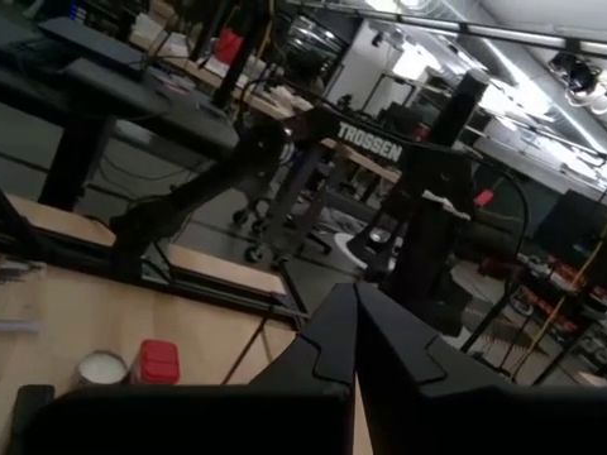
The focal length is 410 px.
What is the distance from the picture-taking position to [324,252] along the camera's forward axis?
11.935ft

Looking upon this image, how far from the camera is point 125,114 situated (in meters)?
1.030

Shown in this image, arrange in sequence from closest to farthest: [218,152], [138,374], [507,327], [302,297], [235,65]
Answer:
[138,374]
[218,152]
[235,65]
[302,297]
[507,327]

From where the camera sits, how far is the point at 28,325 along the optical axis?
559mm

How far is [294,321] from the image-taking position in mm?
900

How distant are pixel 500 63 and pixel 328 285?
11.811 ft

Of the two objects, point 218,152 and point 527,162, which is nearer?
point 218,152

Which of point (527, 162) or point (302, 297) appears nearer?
point (302, 297)

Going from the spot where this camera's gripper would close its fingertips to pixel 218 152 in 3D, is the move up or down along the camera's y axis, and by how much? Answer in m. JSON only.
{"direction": "up", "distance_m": 0.228}

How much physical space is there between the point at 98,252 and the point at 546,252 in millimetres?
2646

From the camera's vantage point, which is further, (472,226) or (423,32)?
(423,32)

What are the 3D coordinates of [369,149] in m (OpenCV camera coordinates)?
(0.087, -0.102, 0.536)

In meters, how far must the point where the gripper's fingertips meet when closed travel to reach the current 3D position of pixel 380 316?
0.026

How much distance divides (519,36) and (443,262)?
15.446 ft

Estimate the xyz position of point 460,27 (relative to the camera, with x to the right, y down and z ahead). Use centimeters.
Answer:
(181.8, -231.0, 466.0)

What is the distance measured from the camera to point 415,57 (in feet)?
17.054

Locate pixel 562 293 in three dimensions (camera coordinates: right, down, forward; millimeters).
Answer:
(1514, 388, 2340)

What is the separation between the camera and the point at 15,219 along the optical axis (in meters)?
0.640

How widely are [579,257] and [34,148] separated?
344.3 centimetres

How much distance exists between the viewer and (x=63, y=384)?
1.692 ft

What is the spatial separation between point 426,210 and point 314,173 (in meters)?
2.542

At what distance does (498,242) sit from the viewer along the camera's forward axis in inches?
19.06

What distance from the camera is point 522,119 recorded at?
5.073 meters

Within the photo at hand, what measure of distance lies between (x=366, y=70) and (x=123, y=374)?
17.554 feet

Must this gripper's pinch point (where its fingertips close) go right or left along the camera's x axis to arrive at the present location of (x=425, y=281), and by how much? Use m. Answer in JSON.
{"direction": "right", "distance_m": 0.141}

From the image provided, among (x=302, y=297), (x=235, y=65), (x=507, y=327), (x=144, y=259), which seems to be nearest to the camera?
(x=144, y=259)

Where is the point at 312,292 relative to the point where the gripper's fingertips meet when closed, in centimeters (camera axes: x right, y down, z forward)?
(5.8, 44.8, 283.6)
